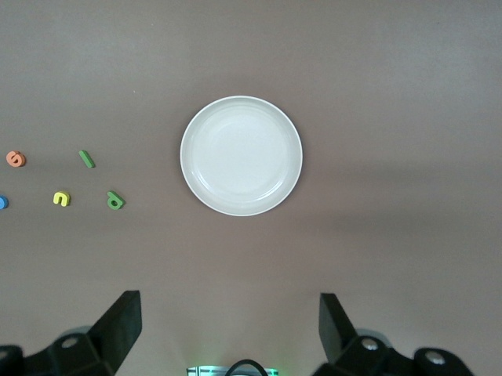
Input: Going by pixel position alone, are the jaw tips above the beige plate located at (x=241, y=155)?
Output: No.
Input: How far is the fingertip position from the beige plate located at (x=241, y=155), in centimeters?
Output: 37.0 centimeters.
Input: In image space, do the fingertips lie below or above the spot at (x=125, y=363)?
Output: Above.
